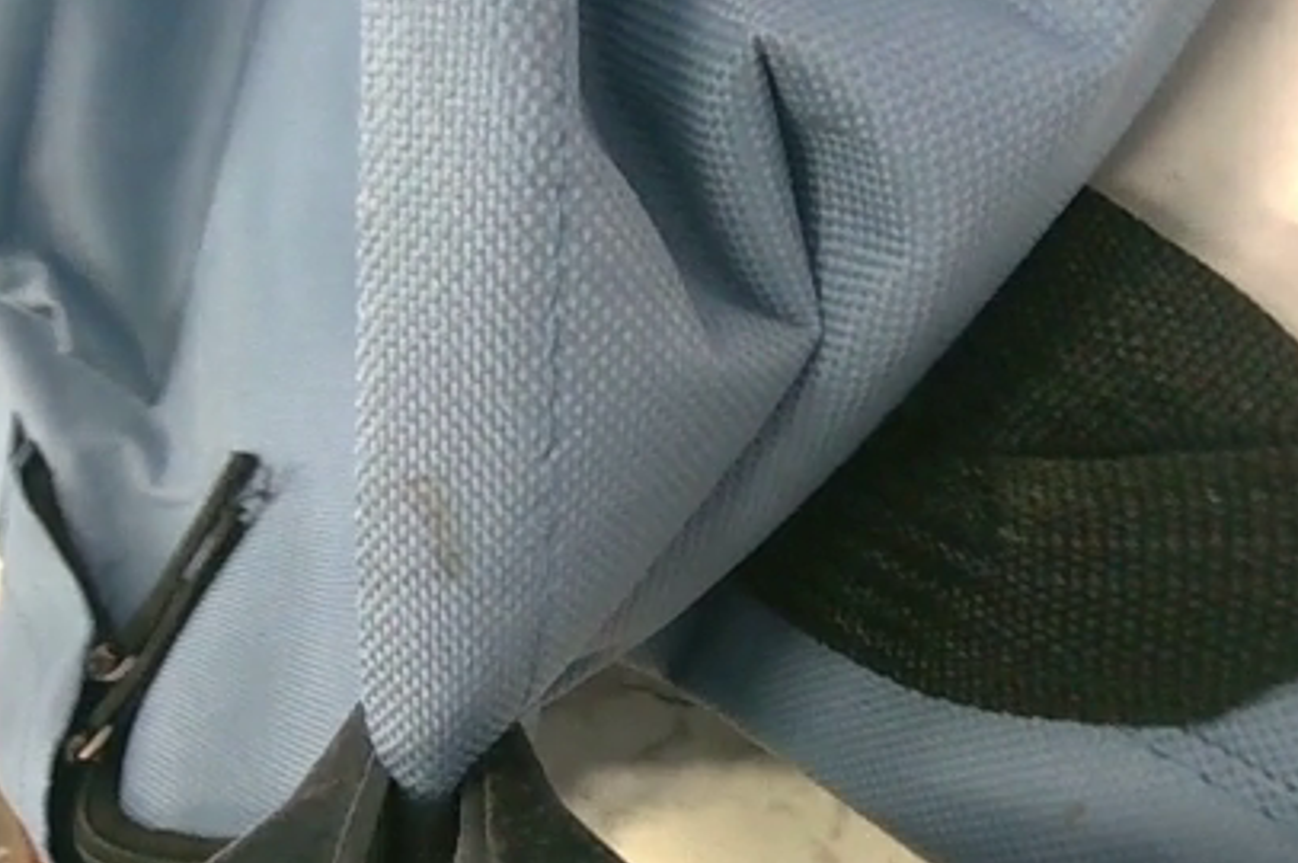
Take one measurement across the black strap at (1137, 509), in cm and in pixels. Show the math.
Physical span ≈ 4.4 cm
Endpoints: (963, 701), (1293, 339)
Apparent span = √((1293 - 963)² + (701 - 339)²) = 490 px
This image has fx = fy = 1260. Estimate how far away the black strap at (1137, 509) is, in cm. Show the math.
Depth = focal length · physical span / apparent span = 1260 · 4.4 / 490 = 11.3 cm
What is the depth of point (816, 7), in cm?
11.0
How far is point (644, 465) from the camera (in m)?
0.109
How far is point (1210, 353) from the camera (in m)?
0.110
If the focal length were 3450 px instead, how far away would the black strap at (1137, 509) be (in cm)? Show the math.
Depth = focal length · physical span / apparent span = 3450 · 4.4 / 490 = 31.0 cm
